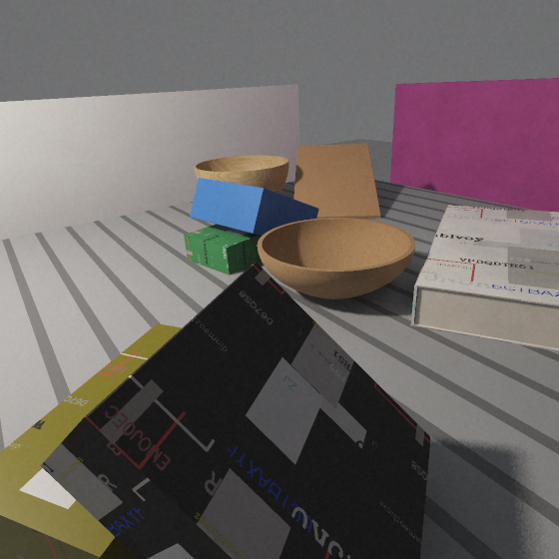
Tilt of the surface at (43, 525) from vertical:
90 deg
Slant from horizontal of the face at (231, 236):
0 deg
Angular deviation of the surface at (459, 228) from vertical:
90 deg
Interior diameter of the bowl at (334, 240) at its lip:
12.3cm
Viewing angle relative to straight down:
65 deg
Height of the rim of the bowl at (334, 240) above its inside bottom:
4.0cm
